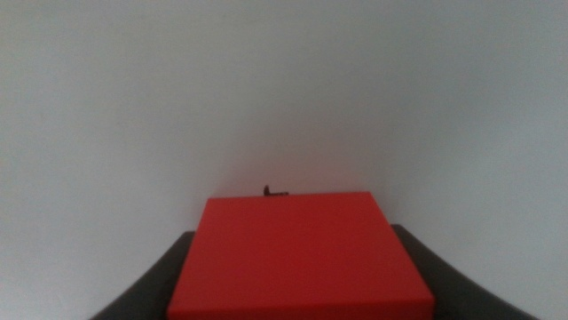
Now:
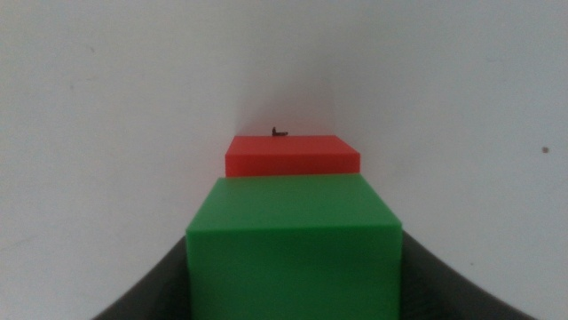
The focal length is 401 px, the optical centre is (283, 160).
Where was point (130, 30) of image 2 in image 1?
[20, 31]
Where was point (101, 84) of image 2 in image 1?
out of view
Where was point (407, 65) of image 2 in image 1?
[493, 77]
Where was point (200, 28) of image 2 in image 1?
[145, 23]
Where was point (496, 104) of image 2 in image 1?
out of view
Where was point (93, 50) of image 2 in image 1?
out of view
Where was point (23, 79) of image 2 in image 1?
out of view
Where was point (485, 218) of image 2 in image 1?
out of view
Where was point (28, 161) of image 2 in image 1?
out of view
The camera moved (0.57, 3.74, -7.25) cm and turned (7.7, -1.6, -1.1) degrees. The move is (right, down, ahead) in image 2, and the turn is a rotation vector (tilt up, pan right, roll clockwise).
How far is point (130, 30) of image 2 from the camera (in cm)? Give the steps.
Match in image 1: (20, 31)
Lens distortion: small
Corrected for the turn = (20, 31) rotated by (-7.7, 1.6, 1.1) degrees = (46, 85)
Parallax in x = 46 − 130 = -84 px
Pixels from centre = 46 − 283 = -237 px
Depth = (focal length × move right − pixels from centre × move ahead) ÷ parallax = (401 × 0.57 − (-237) × (-7.25)) ÷ (-84) = (228.57 − 1718.25) ÷ (-84) = -1489.68 ÷ (-84) = 17.7 cm
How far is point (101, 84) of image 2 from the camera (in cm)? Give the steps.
Match in image 1: out of view, so can't triangulate
Estimated depth ≈ 18.0 cm
